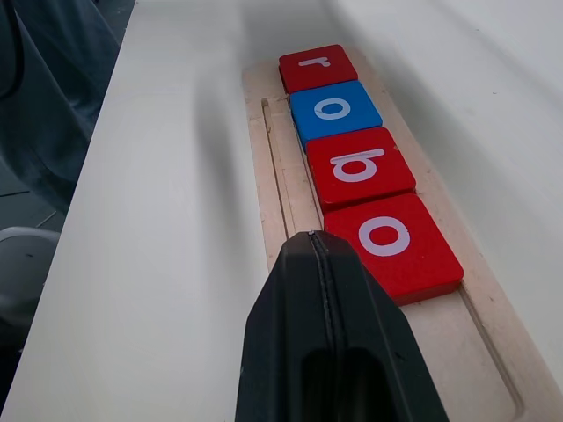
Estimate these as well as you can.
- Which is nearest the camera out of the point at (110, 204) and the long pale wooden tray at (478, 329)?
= long pale wooden tray at (478, 329)
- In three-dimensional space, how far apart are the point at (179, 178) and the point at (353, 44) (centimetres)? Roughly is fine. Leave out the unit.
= 13
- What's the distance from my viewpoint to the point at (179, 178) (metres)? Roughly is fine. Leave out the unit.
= 0.15
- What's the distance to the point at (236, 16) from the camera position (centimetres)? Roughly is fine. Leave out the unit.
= 24
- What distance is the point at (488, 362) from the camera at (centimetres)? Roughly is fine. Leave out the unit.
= 9
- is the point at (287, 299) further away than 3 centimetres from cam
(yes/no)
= yes
